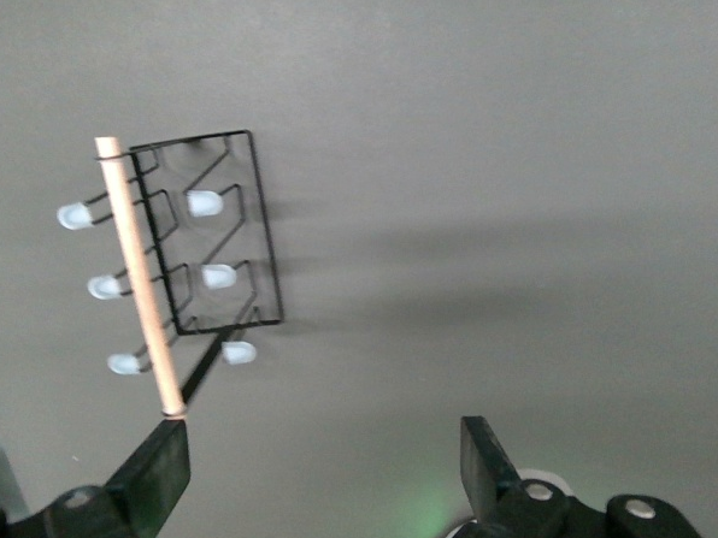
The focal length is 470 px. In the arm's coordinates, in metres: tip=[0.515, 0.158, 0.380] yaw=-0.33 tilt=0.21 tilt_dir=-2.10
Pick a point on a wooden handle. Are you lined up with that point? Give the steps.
Wooden handle: at (115, 173)
Spot straight below the gripper: (359, 230)
Offset right in the picture ≈ -0.174 m
Offset up in the picture ≈ 0.081 m
Picture right, in the arm's axes = (cos(yaw), sin(yaw)) = (cos(-0.33), sin(-0.33)) = (0.946, -0.324)
Picture up, in the arm's axes = (-sin(yaw), cos(yaw)) = (0.324, 0.946)
Move = offset right * picture right + offset up * picture up = -0.174 * (0.946, -0.324) + 0.081 * (0.324, 0.946) = (-0.138, 0.133) m
New position = tip + move = (0.515, 0.158) + (-0.138, 0.133) = (0.377, 0.291) m
Distance to move = sqrt((-0.138)^2 + 0.133^2) = 0.192 m
Lined up (within 0.02 m)? 0.192 >= 0.02, so no
